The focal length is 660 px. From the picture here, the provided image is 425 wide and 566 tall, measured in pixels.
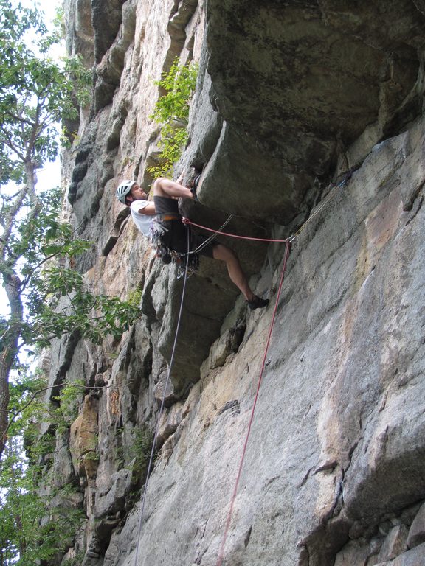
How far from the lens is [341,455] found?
13.2ft

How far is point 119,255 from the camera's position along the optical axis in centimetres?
1267

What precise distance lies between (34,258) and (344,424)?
10.0 m

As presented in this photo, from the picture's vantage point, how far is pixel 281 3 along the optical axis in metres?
4.43

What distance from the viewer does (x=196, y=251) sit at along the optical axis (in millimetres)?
6719

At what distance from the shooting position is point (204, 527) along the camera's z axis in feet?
18.6

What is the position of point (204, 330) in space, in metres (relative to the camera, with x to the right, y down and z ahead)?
(-0.10, 0.56, 7.75)

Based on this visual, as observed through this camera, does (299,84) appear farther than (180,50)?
No

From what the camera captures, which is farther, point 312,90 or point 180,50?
point 180,50

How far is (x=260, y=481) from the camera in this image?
16.0 feet

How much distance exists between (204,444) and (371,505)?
3193mm

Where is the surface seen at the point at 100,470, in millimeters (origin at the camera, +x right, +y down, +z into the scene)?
(-1809, 3039, 10617)

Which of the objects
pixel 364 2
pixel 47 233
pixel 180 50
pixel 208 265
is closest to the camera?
pixel 364 2

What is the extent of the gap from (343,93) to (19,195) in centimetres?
1558

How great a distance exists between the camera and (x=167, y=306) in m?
7.72

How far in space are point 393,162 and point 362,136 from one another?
558 mm

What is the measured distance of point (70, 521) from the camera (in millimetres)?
10672

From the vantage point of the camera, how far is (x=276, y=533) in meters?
4.41

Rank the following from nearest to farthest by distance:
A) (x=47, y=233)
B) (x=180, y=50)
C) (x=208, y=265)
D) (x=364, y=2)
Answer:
(x=364, y=2)
(x=208, y=265)
(x=180, y=50)
(x=47, y=233)

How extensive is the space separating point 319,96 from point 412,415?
2668 mm

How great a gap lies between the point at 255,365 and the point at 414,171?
102 inches

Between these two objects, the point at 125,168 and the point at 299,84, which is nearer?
the point at 299,84

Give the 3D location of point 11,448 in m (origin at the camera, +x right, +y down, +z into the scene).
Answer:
(-5.72, 4.71, 18.66)
